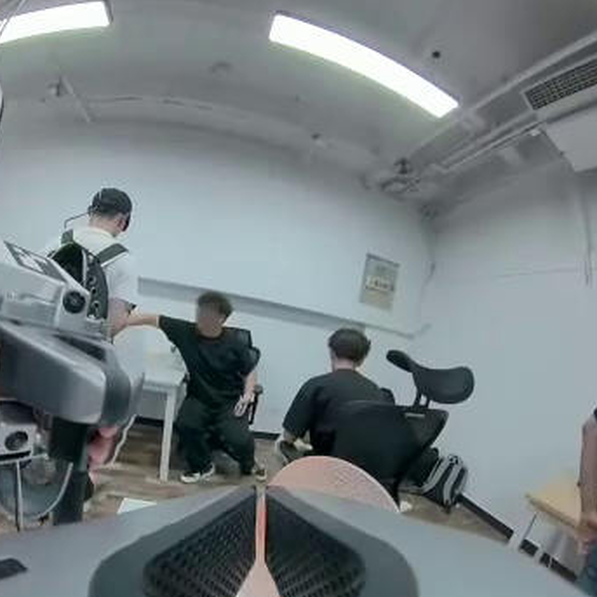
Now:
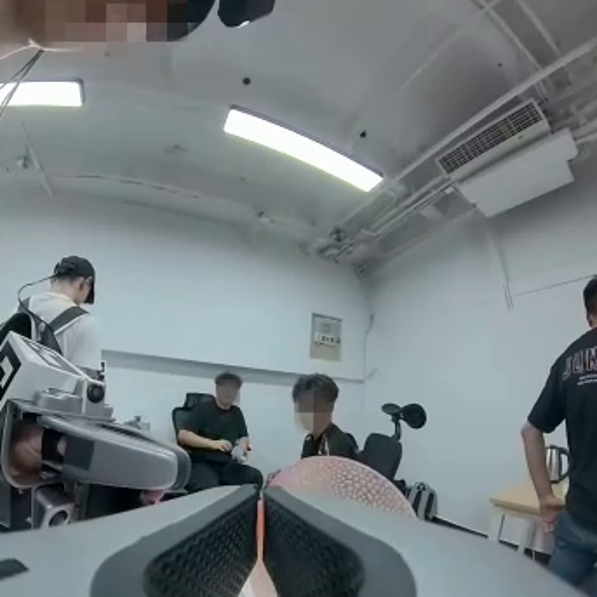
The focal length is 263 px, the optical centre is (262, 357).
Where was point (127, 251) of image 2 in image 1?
[169, 177]
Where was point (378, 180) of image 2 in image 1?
[453, 105]
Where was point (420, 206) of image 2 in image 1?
[499, 145]
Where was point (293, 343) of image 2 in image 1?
[342, 285]
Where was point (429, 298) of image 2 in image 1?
[499, 253]
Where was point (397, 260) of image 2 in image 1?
[469, 205]
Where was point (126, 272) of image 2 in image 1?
[167, 198]
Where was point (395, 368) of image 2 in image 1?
[450, 326]
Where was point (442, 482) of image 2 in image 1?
[478, 462]
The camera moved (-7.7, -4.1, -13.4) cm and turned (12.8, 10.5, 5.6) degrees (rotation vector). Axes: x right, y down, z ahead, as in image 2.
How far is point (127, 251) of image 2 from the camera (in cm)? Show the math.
Match in image 1: (169, 177)
Lens distortion: too large to triangulate
Depth ≈ 247.0 cm
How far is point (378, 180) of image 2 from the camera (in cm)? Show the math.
Match in image 1: (453, 105)
Lens distortion: too large to triangulate
Depth ≈ 173.9 cm
